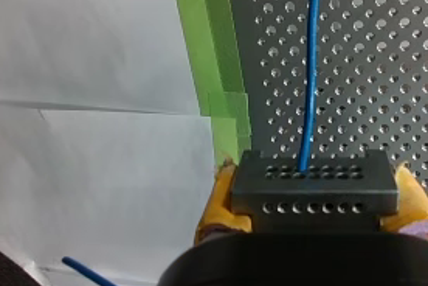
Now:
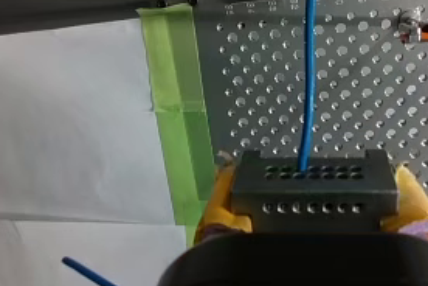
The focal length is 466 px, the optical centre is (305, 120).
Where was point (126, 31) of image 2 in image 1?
out of view
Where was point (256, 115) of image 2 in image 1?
[282, 0]
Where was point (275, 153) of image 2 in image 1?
[302, 42]
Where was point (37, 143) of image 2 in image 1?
[57, 30]
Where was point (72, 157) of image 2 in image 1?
[92, 45]
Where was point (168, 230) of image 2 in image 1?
[193, 122]
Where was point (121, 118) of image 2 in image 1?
[140, 3]
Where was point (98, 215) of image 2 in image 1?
[123, 105]
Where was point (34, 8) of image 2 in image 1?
out of view
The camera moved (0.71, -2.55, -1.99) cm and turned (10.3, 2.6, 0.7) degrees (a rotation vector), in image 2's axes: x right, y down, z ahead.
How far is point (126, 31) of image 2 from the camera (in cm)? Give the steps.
Match in image 1: out of view, so can't triangulate
Depth by eye ~ 43.8 cm
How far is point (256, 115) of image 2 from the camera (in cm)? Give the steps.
Match in image 1: (282, 0)
Lens distortion: small
Without the rotation = (282, 0) rotated by (-10.3, -2.6, -0.7) degrees = (261, 86)
Disparity in y = 86 - 115 = -29 px
Pixels from centre = 86 - 120 = -34 px
Depth = (focal length * move down - pixels from centre * move ahead) / disparity = (466 * (-2.55) - (-34) * (-1.99)) / (-29) = (-1188.3 - 67.66) / (-29) = -1255.96 / (-29) = 43.3 cm
